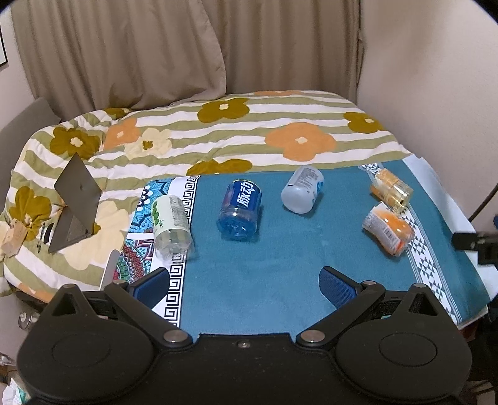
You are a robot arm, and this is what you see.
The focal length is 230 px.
Give the grey laptop's coordinates in the camera frame, in mm, with axes x forward, y left, z up.
Answer: [653, 573, 47]
